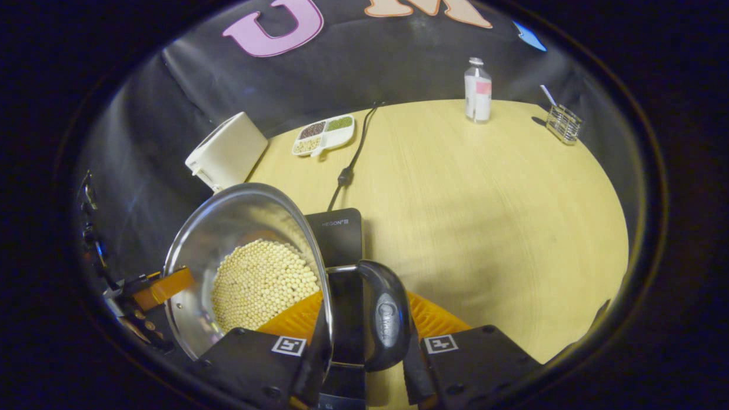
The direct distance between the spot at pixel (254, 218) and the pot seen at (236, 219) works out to 3.0 centimetres.
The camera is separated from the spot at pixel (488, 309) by 14.8 centimetres.
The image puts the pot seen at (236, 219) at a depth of 19.0 centimetres.
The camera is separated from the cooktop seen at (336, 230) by 19.5 centimetres.
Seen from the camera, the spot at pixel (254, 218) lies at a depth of 18.7 centimetres.
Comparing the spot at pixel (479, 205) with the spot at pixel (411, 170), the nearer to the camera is the spot at pixel (479, 205).
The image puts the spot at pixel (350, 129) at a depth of 39.1 centimetres.
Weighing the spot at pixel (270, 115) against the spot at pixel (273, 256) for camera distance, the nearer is the spot at pixel (273, 256).
